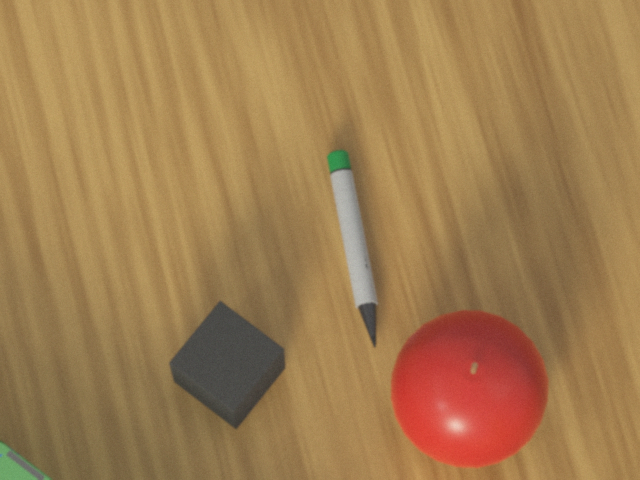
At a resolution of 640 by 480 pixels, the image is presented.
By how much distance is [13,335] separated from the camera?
43.21 inches

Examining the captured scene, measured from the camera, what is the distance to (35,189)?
1118 mm

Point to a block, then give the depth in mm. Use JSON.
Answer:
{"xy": [228, 364], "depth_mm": 1056}

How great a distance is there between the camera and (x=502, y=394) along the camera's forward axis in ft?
3.365

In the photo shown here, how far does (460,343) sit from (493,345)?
1.4cm

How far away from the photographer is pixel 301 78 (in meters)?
1.134

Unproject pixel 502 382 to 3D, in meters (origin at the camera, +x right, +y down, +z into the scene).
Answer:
(0.078, 0.061, 1.026)

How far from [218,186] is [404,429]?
15.4 cm

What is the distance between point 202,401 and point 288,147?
0.424 feet

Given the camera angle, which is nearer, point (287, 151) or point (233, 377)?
point (233, 377)

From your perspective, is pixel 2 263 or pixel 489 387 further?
pixel 2 263

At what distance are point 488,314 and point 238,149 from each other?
0.153 metres

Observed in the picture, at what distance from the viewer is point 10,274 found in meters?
1.106

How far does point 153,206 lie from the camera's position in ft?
3.660

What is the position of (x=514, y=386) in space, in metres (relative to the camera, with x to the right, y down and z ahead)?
(0.083, 0.063, 1.028)

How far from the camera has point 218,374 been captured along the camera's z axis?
3.460ft

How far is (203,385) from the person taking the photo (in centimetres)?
105.3
